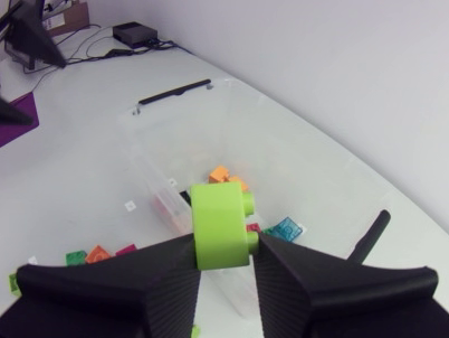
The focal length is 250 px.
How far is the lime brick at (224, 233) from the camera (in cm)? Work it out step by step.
Physical size: about 3.3 cm
Edge pixels: (220, 181), (228, 268)
Apparent size = sqrt((228 - 220)^2 + (268 - 181)^2) = 87 px
Depth = focal length * physical size / apparent size = 250 * 3.3 / 87 = 9.5 cm
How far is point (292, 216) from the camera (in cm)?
35.4
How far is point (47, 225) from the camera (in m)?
0.34
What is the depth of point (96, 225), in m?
0.36
